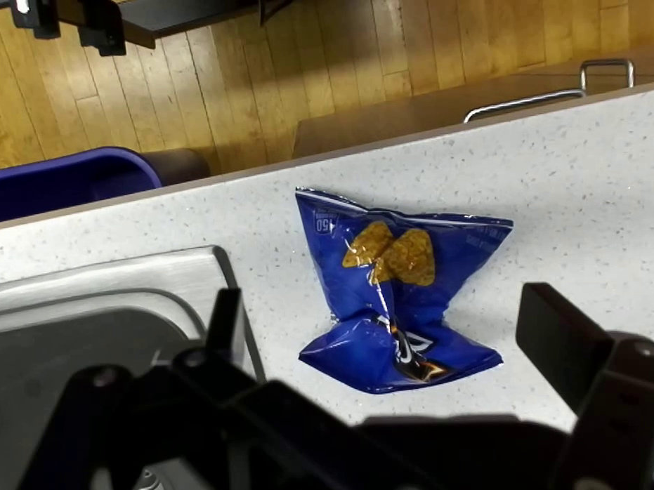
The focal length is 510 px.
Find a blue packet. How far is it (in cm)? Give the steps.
Position in the image: (396, 260)
Edges: (389, 391), (403, 214)
Size in the image = sqrt((403 - 389)^2 + (391 - 214)^2) = 178 px
True size ≈ 11.3 cm
Depth = focal length * true size / size in the image = 510 * 11.3 / 178 = 32.4 cm
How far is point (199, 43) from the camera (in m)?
1.14
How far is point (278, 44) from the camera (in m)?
1.14
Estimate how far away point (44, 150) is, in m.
1.24
